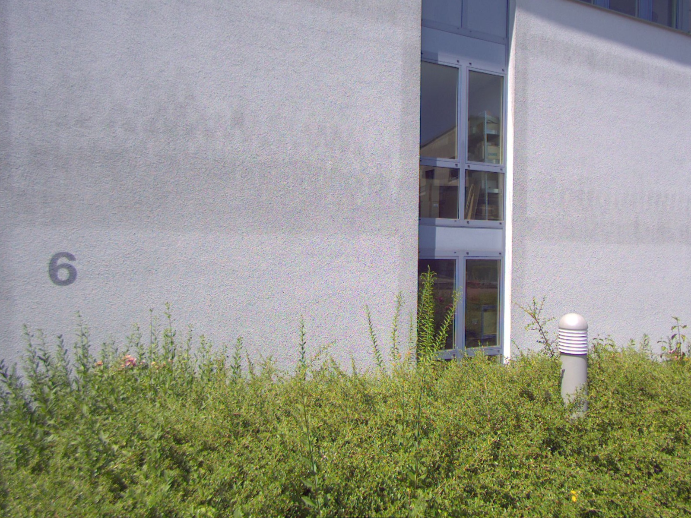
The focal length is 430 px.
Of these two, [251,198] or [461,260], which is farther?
[461,260]

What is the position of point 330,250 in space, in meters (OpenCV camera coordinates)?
(-0.21, -0.13, 6.46)

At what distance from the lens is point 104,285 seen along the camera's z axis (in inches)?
216

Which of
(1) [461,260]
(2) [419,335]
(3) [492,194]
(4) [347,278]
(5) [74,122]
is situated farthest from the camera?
(2) [419,335]

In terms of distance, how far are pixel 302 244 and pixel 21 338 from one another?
3565 mm

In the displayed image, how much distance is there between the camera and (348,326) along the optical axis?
21.7 feet

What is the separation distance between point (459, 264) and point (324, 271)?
385 cm

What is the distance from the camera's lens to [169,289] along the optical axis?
574cm

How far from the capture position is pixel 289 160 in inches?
243

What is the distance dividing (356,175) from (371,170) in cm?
27

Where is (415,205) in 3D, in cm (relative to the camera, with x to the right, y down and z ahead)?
(121, -88, 722)

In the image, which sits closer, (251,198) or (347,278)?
(251,198)

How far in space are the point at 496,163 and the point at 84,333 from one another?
272 inches

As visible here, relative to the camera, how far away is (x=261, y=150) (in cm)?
611

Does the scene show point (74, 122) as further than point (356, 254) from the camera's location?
No

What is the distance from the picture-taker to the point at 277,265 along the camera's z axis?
6.21m

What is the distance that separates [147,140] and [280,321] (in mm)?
2906

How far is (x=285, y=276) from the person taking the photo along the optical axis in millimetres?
6226

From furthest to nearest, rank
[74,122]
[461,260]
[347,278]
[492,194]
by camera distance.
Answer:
[492,194] → [461,260] → [347,278] → [74,122]

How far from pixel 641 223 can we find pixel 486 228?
3.86 m

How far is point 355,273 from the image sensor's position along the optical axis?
661 cm

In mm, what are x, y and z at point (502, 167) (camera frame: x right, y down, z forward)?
(2874, -1602, 7667)

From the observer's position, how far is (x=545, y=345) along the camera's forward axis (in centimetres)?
789
